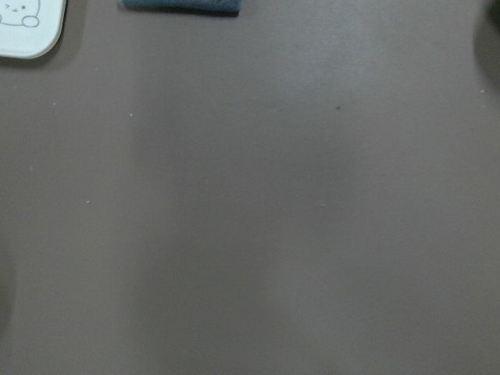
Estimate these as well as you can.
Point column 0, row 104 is 0 mm above the work surface.
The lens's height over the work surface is 343 mm.
